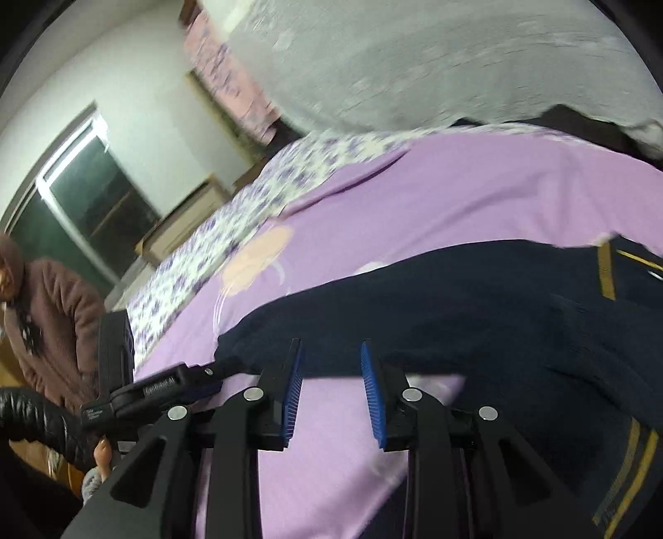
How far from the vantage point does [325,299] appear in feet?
0.861

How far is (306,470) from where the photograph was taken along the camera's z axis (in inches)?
6.14

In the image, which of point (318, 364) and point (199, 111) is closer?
point (318, 364)

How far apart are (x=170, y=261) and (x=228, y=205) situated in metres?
0.282

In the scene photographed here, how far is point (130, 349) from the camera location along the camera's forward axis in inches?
7.04

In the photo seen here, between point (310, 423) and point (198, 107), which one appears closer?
point (310, 423)

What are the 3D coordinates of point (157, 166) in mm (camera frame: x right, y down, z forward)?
(-1050, -687, 1139)

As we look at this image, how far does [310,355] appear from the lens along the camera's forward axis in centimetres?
22.8

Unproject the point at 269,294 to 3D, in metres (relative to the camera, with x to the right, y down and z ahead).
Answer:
(-0.086, 0.016, 0.338)

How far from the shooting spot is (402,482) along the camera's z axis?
12.5cm

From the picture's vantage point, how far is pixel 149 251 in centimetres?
123.0

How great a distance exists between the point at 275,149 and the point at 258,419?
1464 mm

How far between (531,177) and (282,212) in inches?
16.77

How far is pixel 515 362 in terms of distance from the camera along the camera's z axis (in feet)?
0.456

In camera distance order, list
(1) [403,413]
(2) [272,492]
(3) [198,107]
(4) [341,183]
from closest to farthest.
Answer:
(1) [403,413] → (2) [272,492] → (4) [341,183] → (3) [198,107]

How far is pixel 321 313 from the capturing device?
0.257 meters

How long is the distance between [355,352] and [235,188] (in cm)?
151.0

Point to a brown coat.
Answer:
[45, 314]
